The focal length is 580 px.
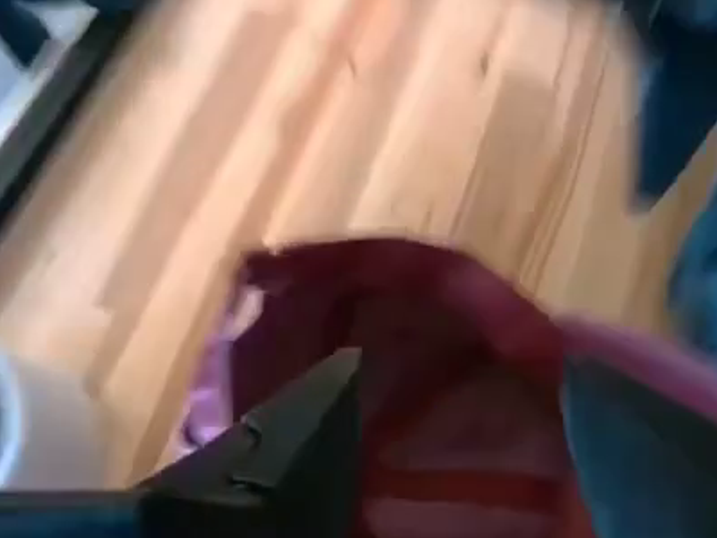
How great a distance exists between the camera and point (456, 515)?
27.8 cm

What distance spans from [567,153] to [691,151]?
0.139m

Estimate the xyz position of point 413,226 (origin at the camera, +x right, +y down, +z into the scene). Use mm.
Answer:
(33, -25, 343)

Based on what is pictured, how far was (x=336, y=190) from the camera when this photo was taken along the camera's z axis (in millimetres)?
355

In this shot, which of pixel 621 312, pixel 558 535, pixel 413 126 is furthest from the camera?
pixel 413 126

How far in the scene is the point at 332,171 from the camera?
359mm

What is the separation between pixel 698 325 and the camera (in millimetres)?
288

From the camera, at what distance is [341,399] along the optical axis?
0.084 m

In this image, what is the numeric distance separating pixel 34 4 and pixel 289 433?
41.9cm

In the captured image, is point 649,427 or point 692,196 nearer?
point 649,427

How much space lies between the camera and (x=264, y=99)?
381 millimetres

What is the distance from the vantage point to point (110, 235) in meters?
0.352

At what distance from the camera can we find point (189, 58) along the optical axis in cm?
39.6

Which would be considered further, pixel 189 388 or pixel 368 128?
pixel 368 128

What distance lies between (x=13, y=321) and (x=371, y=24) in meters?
0.284

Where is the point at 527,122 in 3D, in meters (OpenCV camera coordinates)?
(0.109, -0.094, 0.364)

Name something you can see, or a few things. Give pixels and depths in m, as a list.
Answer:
- hat [438,348]: 0.299 m

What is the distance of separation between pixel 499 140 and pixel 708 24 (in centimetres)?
16.8
